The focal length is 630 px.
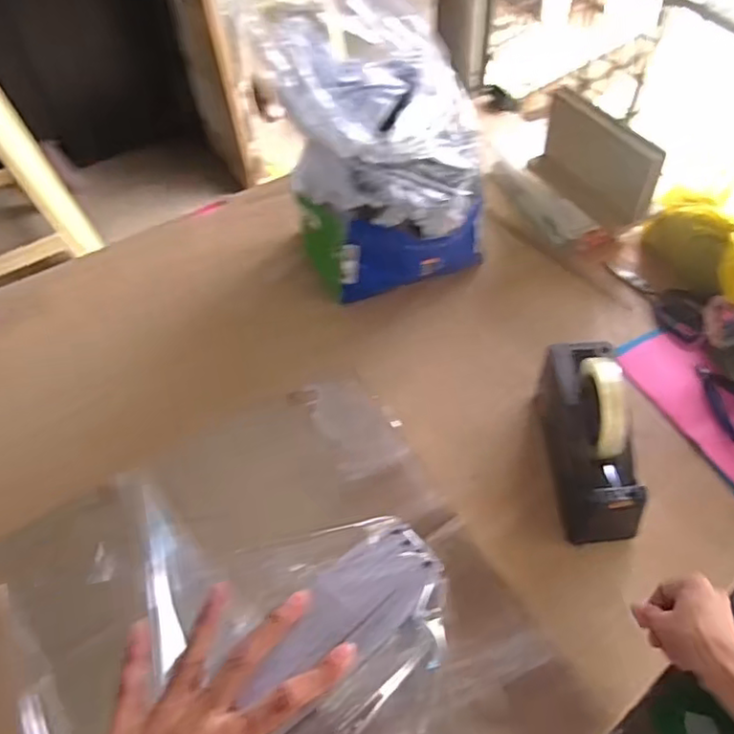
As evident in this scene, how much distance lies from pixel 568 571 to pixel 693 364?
0.34 metres

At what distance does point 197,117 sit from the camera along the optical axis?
9.001 ft

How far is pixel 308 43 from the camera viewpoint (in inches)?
25.26

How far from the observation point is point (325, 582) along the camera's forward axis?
1.397 ft

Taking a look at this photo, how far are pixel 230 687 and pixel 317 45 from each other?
0.56 m

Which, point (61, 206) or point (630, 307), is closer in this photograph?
point (630, 307)

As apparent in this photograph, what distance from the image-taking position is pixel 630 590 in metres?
0.59

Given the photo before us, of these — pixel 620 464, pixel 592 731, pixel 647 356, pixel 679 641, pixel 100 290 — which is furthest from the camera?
pixel 100 290

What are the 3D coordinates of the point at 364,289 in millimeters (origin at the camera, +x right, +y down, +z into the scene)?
(8, -100, 834)

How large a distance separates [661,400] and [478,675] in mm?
410

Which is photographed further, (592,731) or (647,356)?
(647,356)

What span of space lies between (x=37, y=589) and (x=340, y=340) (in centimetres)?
41.3

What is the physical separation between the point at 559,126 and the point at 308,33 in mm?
413

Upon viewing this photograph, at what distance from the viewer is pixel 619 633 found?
22.22 inches

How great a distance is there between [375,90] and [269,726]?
53.9cm

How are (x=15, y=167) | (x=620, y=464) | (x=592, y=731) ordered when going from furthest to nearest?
1. (x=15, y=167)
2. (x=620, y=464)
3. (x=592, y=731)

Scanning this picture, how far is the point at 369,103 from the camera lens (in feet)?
2.03

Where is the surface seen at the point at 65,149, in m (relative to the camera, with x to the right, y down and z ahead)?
(-1.039, -0.785, 2.576)

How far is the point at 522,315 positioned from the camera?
2.760 feet

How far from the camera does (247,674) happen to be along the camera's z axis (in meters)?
0.39

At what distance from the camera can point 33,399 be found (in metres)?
0.80

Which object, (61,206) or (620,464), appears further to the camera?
(61,206)

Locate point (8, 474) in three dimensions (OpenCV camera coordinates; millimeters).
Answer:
(-362, 115, 752)
